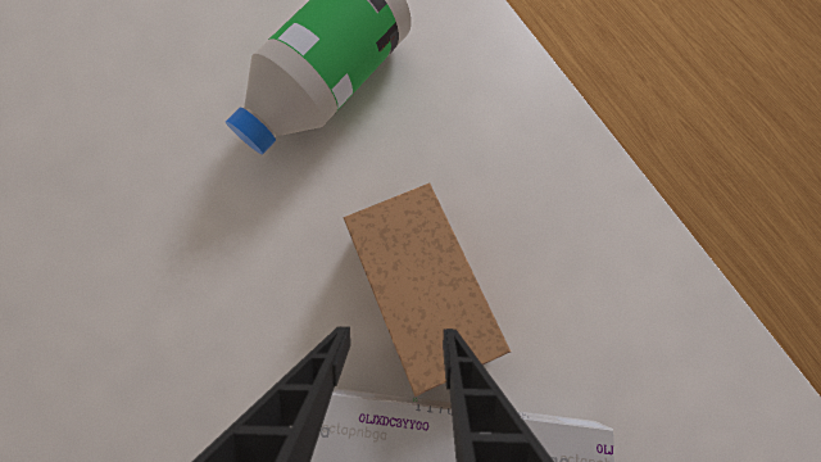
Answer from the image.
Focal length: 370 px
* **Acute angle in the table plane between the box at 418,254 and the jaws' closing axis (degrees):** 65 degrees
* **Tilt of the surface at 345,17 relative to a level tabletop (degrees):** 23 degrees
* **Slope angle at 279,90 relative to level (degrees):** 40 degrees
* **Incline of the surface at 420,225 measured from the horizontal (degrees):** 0 degrees
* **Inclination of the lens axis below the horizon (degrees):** 74 degrees
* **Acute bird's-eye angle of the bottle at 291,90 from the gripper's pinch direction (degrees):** 54 degrees
